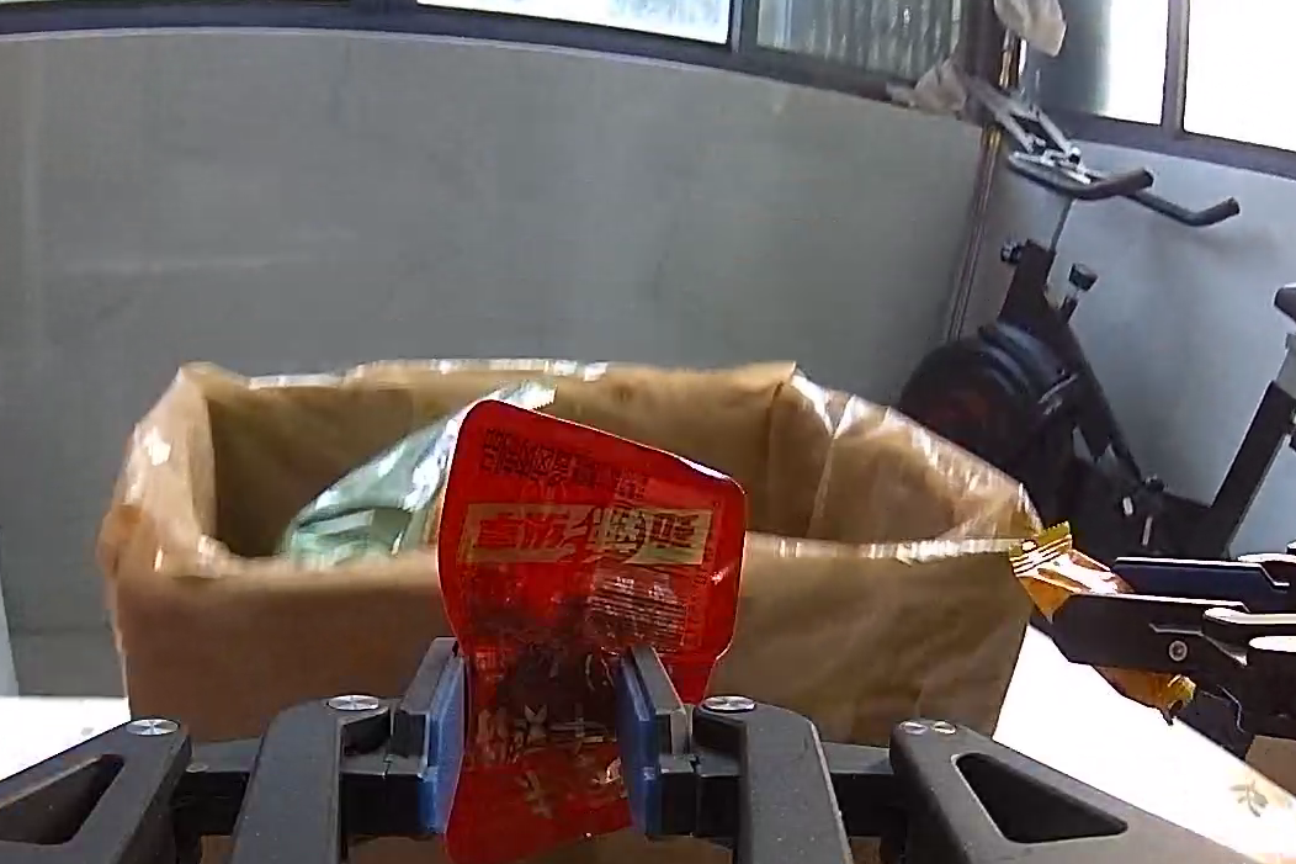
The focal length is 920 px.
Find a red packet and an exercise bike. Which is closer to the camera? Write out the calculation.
Red packet: pixel (587, 547), depth: about 15.0 cm
Exercise bike: pixel (1018, 392), depth: about 153.2 cm
Compare the depths: 15.0 < 153.2
Answer: red packet
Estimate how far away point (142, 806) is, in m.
0.076
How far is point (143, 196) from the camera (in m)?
1.277
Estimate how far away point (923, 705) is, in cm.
27.9
